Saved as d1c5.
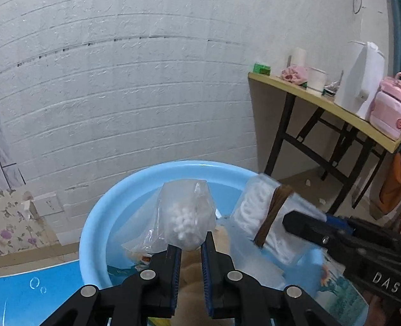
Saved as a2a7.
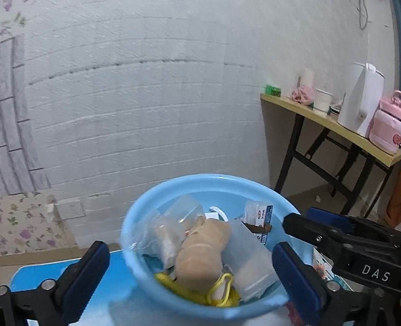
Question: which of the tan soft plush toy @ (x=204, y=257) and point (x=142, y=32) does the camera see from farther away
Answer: point (x=142, y=32)

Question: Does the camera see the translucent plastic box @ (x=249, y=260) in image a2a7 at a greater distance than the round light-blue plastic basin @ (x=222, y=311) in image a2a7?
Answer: yes

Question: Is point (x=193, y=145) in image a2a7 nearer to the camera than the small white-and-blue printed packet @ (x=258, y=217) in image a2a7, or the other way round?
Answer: the small white-and-blue printed packet @ (x=258, y=217) in image a2a7

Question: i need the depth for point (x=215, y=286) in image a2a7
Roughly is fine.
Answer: 18 cm

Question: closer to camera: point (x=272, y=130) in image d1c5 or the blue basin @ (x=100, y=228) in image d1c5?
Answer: the blue basin @ (x=100, y=228) in image d1c5

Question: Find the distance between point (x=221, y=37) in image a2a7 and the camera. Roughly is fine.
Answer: 60 cm

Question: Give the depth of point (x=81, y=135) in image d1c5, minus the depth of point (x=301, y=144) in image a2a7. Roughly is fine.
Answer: -46 cm

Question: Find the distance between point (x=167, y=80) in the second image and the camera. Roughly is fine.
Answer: 62 cm

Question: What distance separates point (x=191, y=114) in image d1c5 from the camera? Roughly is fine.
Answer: 70 cm

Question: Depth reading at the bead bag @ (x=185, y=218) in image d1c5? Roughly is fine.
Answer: 10 cm

